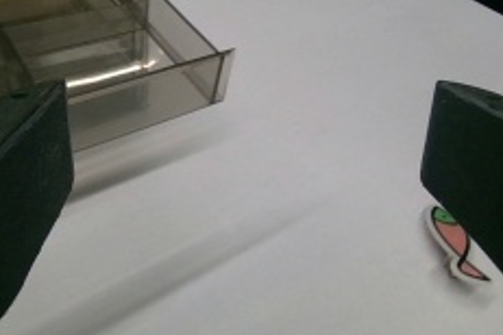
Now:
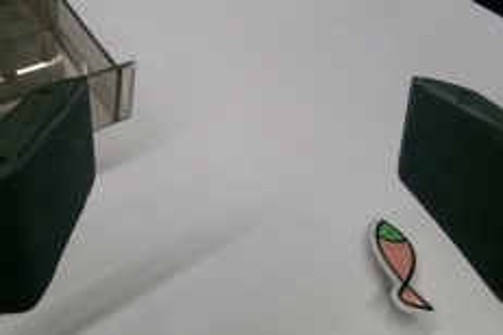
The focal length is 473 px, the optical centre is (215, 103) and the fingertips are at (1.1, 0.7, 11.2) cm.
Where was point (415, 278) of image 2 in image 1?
[471, 254]
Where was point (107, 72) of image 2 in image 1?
[209, 59]
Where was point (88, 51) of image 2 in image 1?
[185, 42]
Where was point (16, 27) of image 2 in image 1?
[116, 25]
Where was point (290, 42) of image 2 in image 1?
[338, 51]
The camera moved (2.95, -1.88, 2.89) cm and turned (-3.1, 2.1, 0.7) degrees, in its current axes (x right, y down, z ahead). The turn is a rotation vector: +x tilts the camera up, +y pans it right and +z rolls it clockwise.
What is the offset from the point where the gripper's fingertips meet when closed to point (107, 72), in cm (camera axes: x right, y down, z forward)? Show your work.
Match in image 1: (209, 59)
Lens distortion: small
With the camera's turn undone = (209, 59) rotated by (3.1, -2.1, -0.7) degrees = (191, 33)
Parallax in x = 191 − 107 = 84 px
Pixels from centre = 191 − 215 = -24 px
Depth = (focal length × move right − pixels from centre × move ahead) / parallax = (473 × 2.95 − (-24) × 2.89) / 84 = (1395.35 − (-69.36)) / 84 = 1464.71 / 84 = 17.4 cm
Right of the camera = (x − centre x) × depth / focal length = (107 − 215) × 17.4 / 473 = -4.0 cm
Down from the camera = (y − centre y) × depth / focal length = (72 − 103) × 17.4 / 473 = -1.1 cm
From the fingertips = (right, down, depth) − fingertips = (-4.0, -1.1, 17.4) − (1.1, 0.7, 11.2) = (-5.1, -1.8, 6.2) cm
Would closing now pinch that exact spot? no
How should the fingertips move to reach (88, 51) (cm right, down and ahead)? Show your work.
Match in image 1: (185, 42)
Lens distortion: small
With the camera's turn undone = (185, 42) rotated by (3.1, -2.1, -0.7) degrees = (166, 16)
Parallax in x = 166 − 88 = 78 px
Pixels from centre = 166 − 215 = -49 px
Depth = (focal length × move right − pixels from centre × move ahead) / parallax = (473 × 2.95 − (-49) × 2.89) / 78 = (1395.35 − (-141.61)) / 78 = 1536.96 / 78 = 19.7 cm
Right of the camera = (x − centre x) × depth / focal length = (88 − 215) × 19.7 / 473 = -5.3 cm
Down from the camera = (y − centre y) × depth / focal length = (51 − 103) × 19.7 / 473 = -2.2 cm
From the fingertips = (right, down, depth) − fingertips = (-5.3, -2.2, 19.7) − (1.1, 0.7, 11.2) = (-6.4, -2.9, 8.5) cm
Would closing now pinch that exact spot? no
